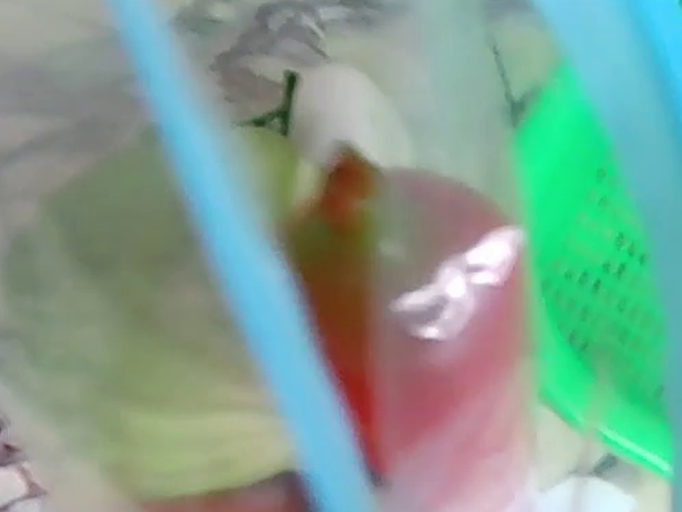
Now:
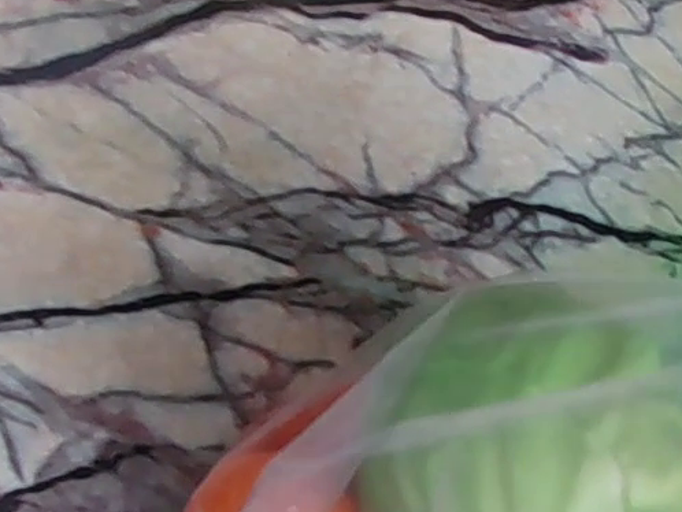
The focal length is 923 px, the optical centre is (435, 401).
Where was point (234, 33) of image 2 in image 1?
out of view
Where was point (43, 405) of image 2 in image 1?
out of view
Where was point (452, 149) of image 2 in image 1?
out of view
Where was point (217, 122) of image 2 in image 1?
out of view
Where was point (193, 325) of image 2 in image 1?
out of view
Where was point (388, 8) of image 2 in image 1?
out of view
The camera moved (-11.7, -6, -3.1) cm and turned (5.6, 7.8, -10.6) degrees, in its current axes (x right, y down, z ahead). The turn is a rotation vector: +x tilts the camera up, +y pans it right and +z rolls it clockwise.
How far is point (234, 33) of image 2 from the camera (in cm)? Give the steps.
Match in image 1: out of view, so can't triangulate
Depth ≈ 35.4 cm
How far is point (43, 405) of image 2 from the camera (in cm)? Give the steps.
Match in image 1: out of view, so can't triangulate
Depth ≈ 31.2 cm
